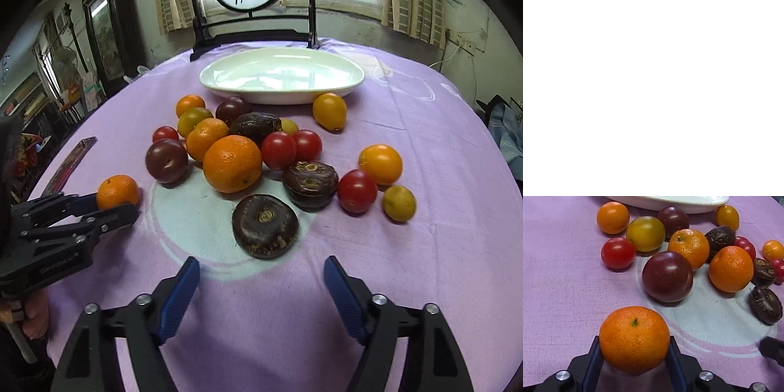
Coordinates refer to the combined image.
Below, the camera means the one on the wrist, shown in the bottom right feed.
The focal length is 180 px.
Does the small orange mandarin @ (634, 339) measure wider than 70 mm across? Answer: no
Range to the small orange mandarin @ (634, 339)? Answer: 3.8 in
